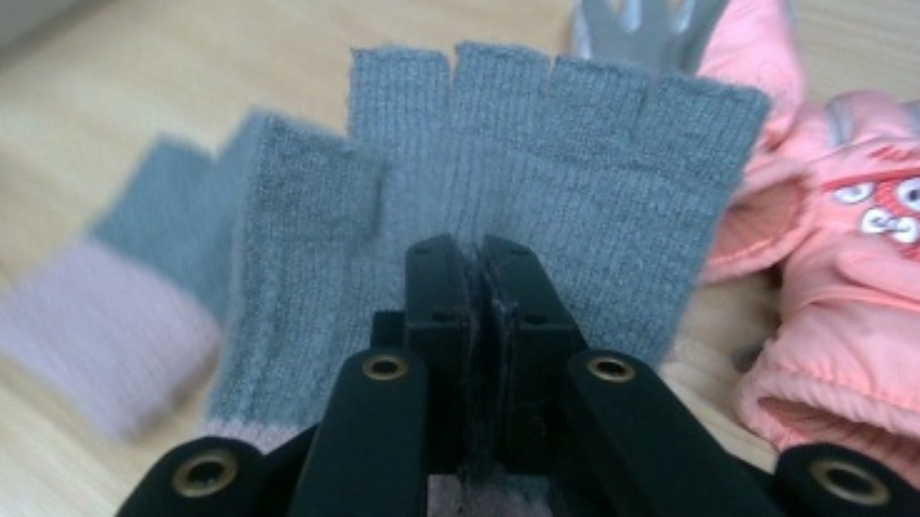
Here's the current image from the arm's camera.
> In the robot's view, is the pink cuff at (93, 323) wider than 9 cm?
no
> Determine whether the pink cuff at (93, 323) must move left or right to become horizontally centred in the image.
right
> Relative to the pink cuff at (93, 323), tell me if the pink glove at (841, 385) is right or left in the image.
right
